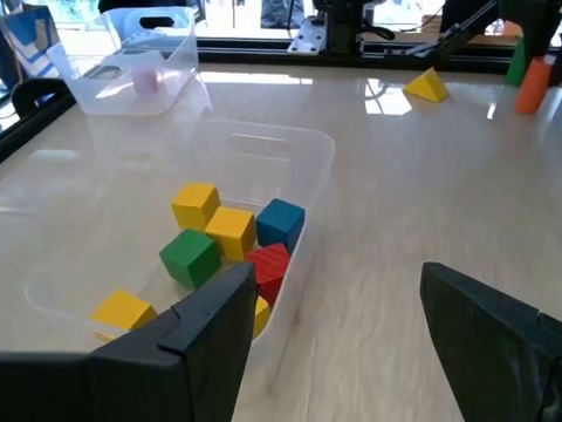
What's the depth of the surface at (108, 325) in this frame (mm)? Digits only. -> 236
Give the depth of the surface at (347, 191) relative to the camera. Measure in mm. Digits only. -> 371
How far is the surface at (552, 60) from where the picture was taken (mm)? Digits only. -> 426
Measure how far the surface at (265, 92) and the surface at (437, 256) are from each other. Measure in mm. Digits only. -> 343
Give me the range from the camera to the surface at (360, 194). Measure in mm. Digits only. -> 367
